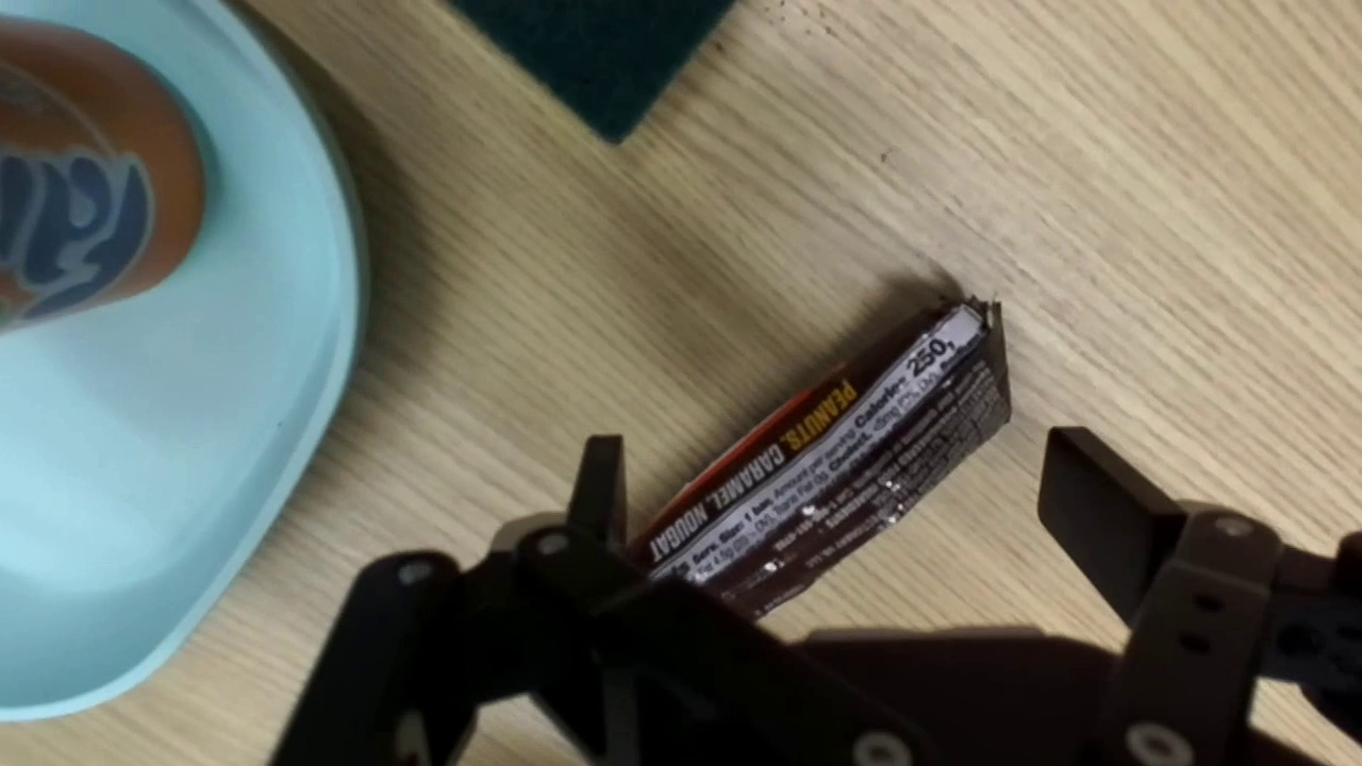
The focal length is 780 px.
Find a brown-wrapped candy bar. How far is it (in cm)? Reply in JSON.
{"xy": [844, 459], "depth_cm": 16.2}
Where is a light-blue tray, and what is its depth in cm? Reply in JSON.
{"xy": [172, 389], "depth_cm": 18.8}
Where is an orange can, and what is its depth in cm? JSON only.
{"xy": [101, 161], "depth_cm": 13.6}
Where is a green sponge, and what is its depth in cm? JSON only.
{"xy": [602, 49], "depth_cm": 14.8}
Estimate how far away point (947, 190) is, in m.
0.173
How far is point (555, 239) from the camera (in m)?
0.177
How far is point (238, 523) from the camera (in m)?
0.190
